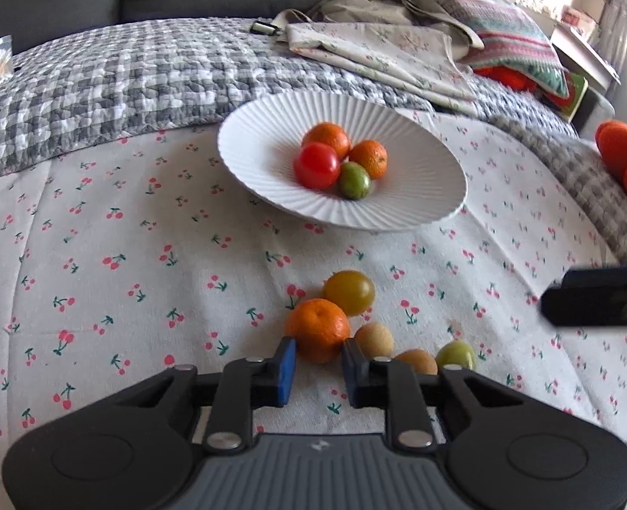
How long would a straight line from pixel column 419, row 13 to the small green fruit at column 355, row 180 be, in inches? roughly 23.0 in
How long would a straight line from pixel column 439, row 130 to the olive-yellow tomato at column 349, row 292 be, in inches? roughly 12.3 in
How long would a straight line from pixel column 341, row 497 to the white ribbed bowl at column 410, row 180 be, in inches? roughly 10.9 in
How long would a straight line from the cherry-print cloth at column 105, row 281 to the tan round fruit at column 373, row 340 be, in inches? roughly 6.9 in
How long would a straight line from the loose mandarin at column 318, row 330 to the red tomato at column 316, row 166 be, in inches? roughly 5.5 in
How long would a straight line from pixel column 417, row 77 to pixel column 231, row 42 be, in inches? roughly 11.2 in
